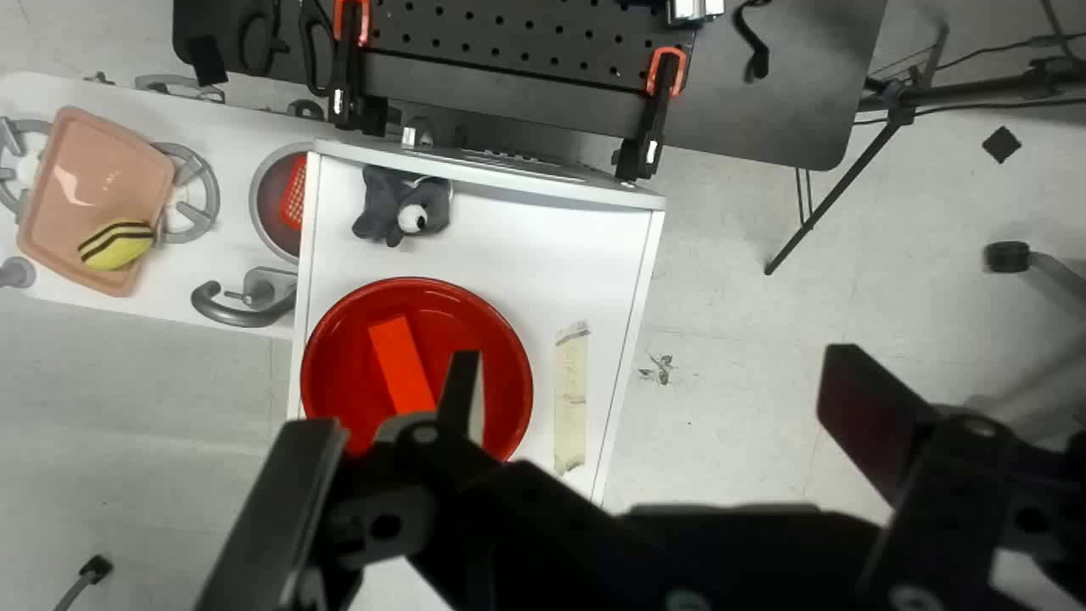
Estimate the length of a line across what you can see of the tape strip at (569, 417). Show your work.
Real size ~ 11.8 cm
Opposite edges: (568, 471), (573, 325)
Apparent size = sqrt((573 - 568)**2 + (471 - 325)**2) = 146 px
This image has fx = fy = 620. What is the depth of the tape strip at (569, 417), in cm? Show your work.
Distance from the camera = focal length * real size / apparent size = 620 * 11.8 / 146 = 50.1 cm
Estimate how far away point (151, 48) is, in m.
1.18
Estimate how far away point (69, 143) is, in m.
0.78
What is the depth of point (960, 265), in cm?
130.5
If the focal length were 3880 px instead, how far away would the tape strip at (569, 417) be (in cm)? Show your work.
Distance from the camera = focal length * real size / apparent size = 3880 * 11.8 / 146 = 313.6 cm
